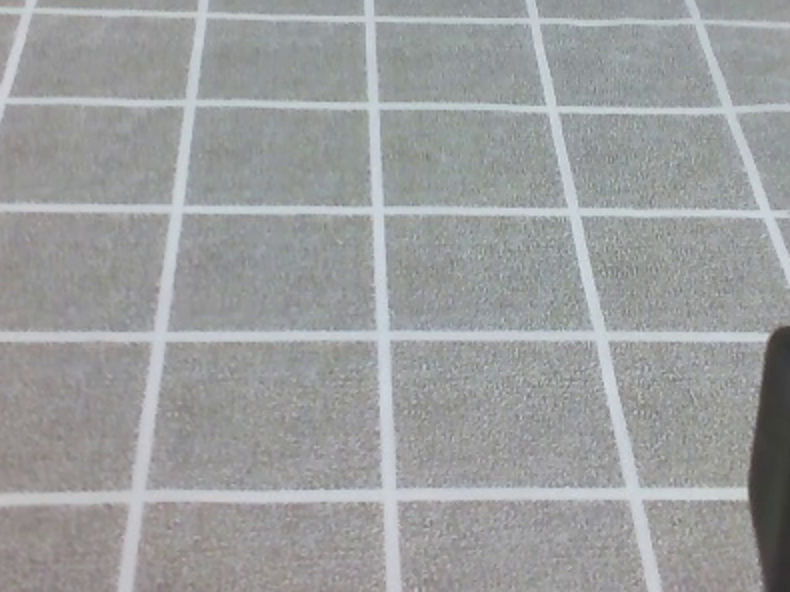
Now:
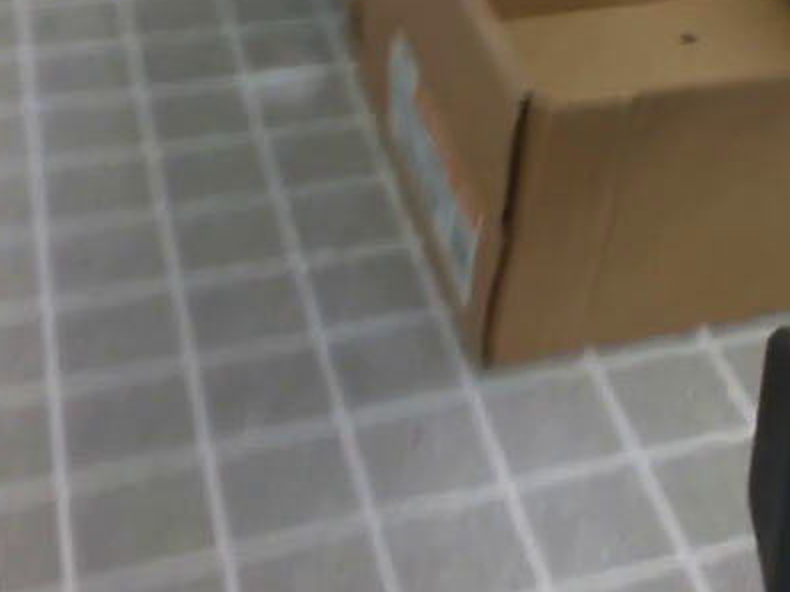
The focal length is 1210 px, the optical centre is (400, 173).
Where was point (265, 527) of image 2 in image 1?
[578, 12]
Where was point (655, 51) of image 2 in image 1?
out of view
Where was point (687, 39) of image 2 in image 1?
out of view
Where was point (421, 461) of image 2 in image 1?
out of view
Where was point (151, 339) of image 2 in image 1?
out of view
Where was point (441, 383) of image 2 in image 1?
out of view
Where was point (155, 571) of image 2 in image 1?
[457, 23]
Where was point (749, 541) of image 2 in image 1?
out of view
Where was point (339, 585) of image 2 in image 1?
[657, 66]
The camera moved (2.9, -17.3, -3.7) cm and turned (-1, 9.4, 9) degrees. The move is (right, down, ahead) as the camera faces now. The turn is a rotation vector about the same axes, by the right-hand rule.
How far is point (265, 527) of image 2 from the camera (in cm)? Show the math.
Match in image 1: (578, 12)
Lens distortion: small
With the camera's turn undone = (578, 12) rotated by (1, -9.4, -9) degrees = (350, -18)
Disparity in y = -18 - 527 = -545 px
Pixels from centre = -18 - 173 = -191 px
Depth = (focal length · move down - pixels from centre · move ahead) / disparity = (1210 · (-17.3) - (-191) · (-3.7)) / (-545) = (-20933 - 706.7) / (-545) = -21639.7 / (-545) = 39.7 cm
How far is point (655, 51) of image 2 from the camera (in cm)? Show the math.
Match in image 1: out of view, so can't triangulate
Depth ≈ 59.1 cm
